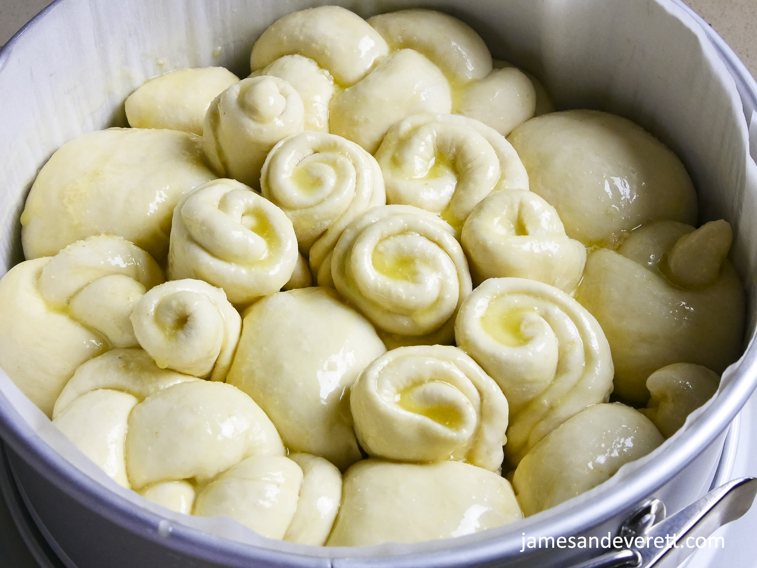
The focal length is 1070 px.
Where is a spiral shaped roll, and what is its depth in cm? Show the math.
Pixel: (535, 354)
Opposite edges: (491, 278), (570, 416)
Apparent span = sqrt((570 - 491)^2 + (416 - 278)^2) = 159 px
Actual span: about 5.0 cm
Depth = focal length * actual span / apparent span = 1070 * 5.0 / 159 = 33.6 cm
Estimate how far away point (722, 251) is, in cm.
35.7
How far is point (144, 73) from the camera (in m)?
0.424
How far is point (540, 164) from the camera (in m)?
0.395
